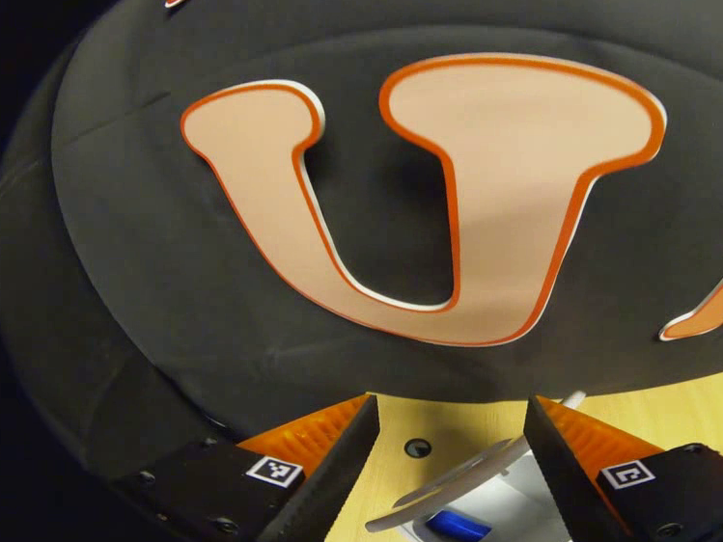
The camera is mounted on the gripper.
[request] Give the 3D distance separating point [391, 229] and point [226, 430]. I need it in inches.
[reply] roughly 30.0 in
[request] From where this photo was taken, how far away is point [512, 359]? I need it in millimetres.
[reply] roughly 361 mm
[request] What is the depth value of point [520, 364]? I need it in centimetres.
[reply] roughly 36.6 cm
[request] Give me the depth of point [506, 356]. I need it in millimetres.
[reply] roughly 358 mm
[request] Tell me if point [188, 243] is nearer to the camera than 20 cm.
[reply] nope
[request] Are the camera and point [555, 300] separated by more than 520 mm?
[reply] nope
